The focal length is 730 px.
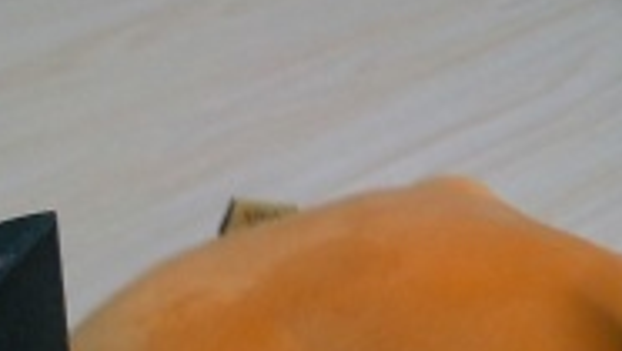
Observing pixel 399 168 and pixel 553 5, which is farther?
pixel 553 5

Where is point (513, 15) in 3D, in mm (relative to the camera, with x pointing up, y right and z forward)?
(79, 100, 366)

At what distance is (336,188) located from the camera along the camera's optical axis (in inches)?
10.28

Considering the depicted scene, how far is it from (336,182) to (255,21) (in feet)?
0.365

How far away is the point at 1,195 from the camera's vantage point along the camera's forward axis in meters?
0.243

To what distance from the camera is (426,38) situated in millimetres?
343

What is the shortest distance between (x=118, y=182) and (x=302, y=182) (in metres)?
0.065

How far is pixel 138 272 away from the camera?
0.225m

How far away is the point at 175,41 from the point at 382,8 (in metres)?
0.104

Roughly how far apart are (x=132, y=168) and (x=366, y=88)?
0.348 feet

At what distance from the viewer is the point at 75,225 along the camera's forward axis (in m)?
0.237

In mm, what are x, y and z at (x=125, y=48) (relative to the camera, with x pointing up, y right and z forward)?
(55, -81, 315)

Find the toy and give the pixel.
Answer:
(433, 335)

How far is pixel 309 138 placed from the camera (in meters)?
0.281

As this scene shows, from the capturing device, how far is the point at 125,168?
25.8 centimetres

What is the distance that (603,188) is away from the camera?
27.5cm
